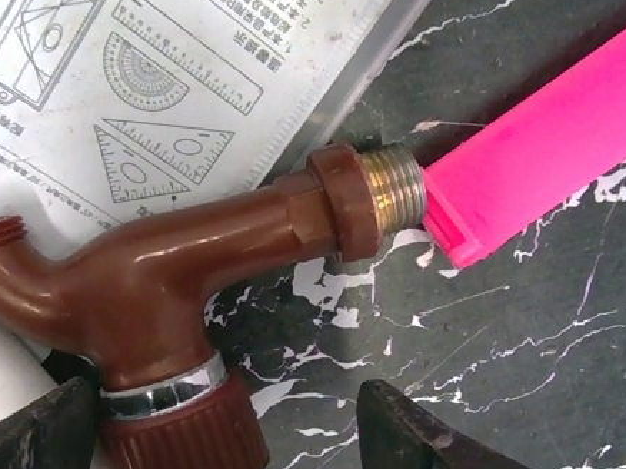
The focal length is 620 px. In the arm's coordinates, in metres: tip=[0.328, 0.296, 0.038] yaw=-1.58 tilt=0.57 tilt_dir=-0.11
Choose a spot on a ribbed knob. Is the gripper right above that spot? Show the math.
Ribbed knob: at (186, 453)
Spot straight below the gripper: (224, 391)
Offset right in the image ~ -0.009 m
Offset up in the image ~ -0.007 m
Image right, in the arm's axes = (cos(yaw), sin(yaw)) = (cos(-1.58), sin(-1.58)) = (-0.009, -1.000)
Image up, in the arm's axes = (-sin(yaw), cos(yaw)) = (1.000, -0.009)
Move = offset right * image right + offset up * image up = -0.009 * (-0.009, -1.000) + (-0.007) * (1.000, -0.009) = (-0.007, 0.009) m
New position = tip + move = (0.328, 0.296) + (-0.007, 0.009) = (0.321, 0.305) m
Length of the move = sqrt((-0.007)**2 + 0.009**2) = 0.011 m
Lined up (within 0.02 m)? 0.011 < 0.02, so yes
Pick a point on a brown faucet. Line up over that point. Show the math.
Brown faucet: at (110, 303)
Spot straight below the gripper: (224, 391)
Offset right in the image ~ -0.025 m
Offset up in the image ~ 0.024 m
Image right, in the arm's axes = (cos(yaw), sin(yaw)) = (cos(-1.58), sin(-1.58)) = (-0.009, -1.000)
Image up, in the arm's axes = (-sin(yaw), cos(yaw)) = (1.000, -0.009)
Move = offset right * image right + offset up * image up = -0.025 * (-0.009, -1.000) + 0.024 * (1.000, -0.009) = (0.024, 0.025) m
New position = tip + move = (0.328, 0.296) + (0.024, 0.025) = (0.352, 0.321) m
Length of the move = sqrt(0.024**2 + 0.025**2) = 0.035 m
Lined up before moving (within 0.02 m)? 0.035 >= 0.02, so no
